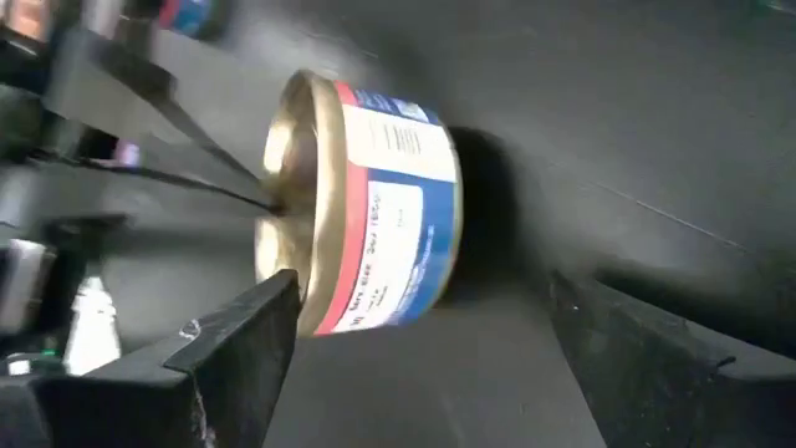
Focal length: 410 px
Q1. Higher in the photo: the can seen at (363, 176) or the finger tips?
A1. The can seen at (363, 176).

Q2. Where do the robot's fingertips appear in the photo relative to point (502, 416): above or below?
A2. Above.

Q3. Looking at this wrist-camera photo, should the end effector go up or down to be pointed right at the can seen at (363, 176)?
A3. Up.

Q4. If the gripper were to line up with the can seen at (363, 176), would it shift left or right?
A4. Left.

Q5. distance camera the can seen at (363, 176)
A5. Approximately 0.112m.

